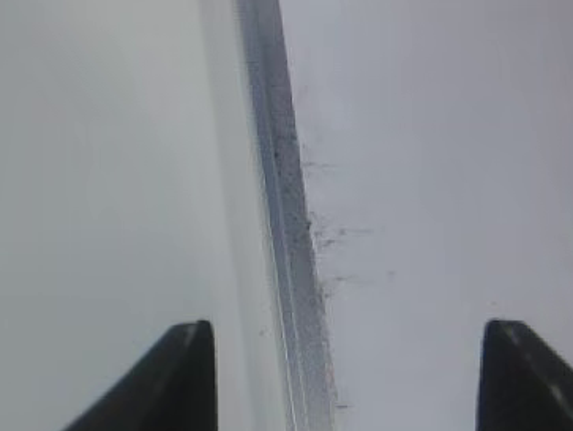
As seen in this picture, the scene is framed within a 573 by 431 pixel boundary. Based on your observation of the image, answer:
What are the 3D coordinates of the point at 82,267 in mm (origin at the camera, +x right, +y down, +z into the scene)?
(-90, 23, 354)

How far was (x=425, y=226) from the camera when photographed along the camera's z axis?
14.03 inches

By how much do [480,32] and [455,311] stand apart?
0.429 feet

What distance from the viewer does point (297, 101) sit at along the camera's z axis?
35.1cm

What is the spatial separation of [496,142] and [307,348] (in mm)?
129

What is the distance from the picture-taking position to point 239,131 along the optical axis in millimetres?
354

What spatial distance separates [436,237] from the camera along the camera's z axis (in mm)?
357

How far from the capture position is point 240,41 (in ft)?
1.147

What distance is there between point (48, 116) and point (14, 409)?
12.9 cm

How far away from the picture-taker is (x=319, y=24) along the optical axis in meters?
0.350

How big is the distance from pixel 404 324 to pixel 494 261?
51 millimetres

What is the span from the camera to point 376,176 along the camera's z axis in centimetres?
35.4

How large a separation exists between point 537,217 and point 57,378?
0.752 ft

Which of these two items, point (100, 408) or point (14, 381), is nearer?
point (100, 408)

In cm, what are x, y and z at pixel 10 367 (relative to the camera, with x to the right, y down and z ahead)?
(-12.0, 6.6, 35.3)

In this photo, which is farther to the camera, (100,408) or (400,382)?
(400,382)

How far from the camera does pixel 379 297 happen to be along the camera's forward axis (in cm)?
35.6

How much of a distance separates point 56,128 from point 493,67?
0.201 m

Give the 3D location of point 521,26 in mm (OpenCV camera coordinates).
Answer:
(111, -89, 356)

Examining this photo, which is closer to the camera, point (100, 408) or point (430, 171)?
point (100, 408)

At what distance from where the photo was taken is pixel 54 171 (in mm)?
351
